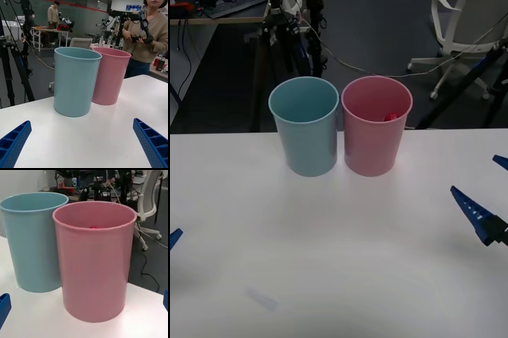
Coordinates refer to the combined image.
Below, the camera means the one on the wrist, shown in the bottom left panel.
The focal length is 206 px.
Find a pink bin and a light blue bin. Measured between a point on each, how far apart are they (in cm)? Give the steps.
Pink bin: pixel (94, 260), depth ≈ 36.3 cm
Light blue bin: pixel (34, 240), depth ≈ 45.7 cm
Difference across the image ≈ 13.5 cm
Depth difference = 45.7 − 36.3 = 9.4 cm
Distance = √(difference across the image² + depth difference²) = √(13.5² + 9.4²) = 16.5 cm
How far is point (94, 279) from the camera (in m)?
0.38
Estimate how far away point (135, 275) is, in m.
1.94
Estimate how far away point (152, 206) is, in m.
2.47
